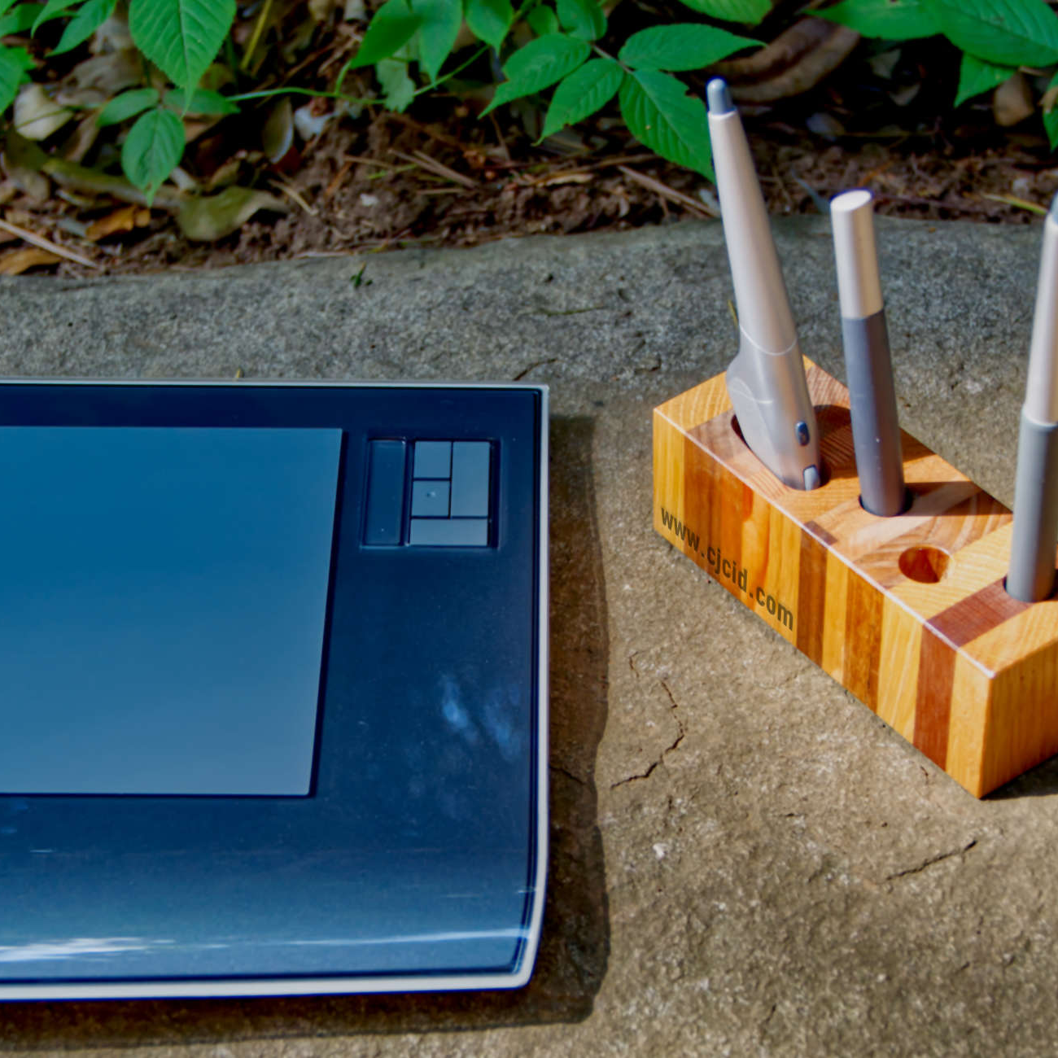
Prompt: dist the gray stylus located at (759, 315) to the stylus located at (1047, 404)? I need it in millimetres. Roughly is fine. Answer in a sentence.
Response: I get 87 millimetres.

